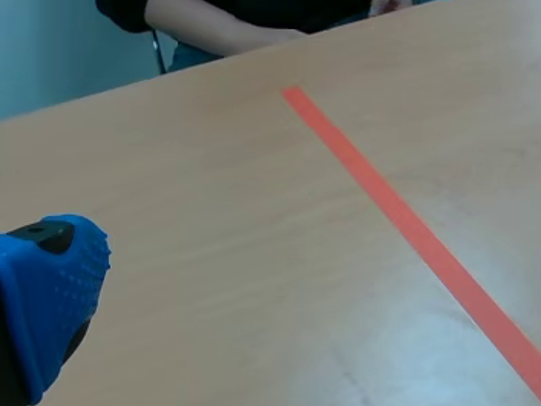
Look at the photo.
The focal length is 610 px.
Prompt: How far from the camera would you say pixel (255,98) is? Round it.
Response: about 58cm

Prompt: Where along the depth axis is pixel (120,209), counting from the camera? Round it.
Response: about 47cm

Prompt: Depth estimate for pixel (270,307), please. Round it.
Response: about 38cm

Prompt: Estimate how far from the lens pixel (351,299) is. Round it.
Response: about 38cm

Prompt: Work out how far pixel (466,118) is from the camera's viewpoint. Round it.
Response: about 52cm

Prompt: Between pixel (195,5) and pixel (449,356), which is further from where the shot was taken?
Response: pixel (195,5)

